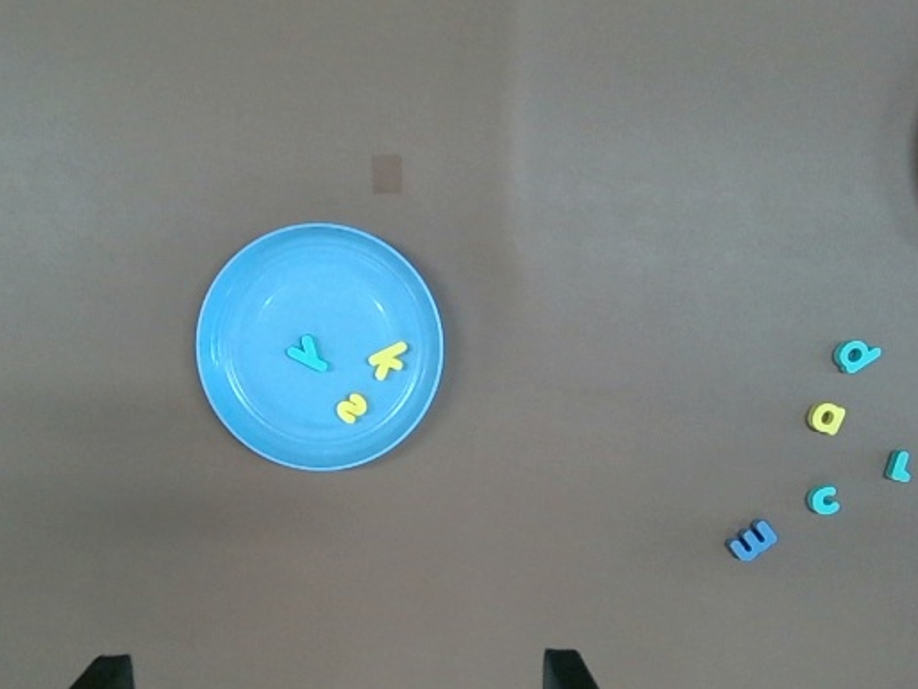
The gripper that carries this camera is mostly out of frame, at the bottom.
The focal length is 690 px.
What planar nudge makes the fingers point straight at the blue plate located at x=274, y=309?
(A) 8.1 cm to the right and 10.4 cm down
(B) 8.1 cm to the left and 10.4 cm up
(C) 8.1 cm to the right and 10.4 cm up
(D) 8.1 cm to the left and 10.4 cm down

B

